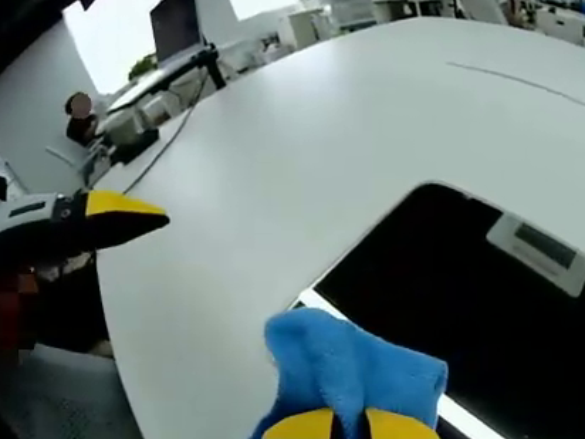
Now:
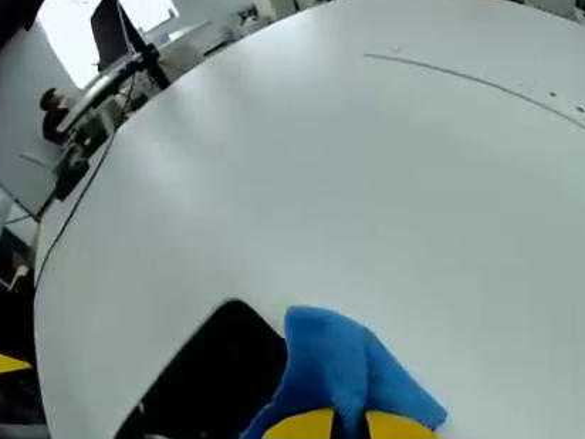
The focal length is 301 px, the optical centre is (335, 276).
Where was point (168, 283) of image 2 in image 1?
[339, 183]
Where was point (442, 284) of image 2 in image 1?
[565, 182]
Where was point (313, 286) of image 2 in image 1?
[487, 179]
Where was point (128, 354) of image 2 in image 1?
[295, 240]
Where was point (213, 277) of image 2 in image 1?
[395, 176]
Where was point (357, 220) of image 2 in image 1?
[499, 149]
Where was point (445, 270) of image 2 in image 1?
[563, 176]
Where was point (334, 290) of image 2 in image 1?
[503, 181]
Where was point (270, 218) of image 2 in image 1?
[431, 144]
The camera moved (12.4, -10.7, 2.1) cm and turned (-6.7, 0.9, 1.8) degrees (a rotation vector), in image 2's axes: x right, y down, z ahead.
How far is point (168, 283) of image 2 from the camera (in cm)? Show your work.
Same point in image 1: (339, 183)
Lens distortion: too large to triangulate
Estimated depth ≈ 20.3 cm
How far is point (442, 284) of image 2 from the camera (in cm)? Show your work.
Same point in image 1: (565, 182)
Lens distortion: too large to triangulate
Estimated depth ≈ 15.3 cm
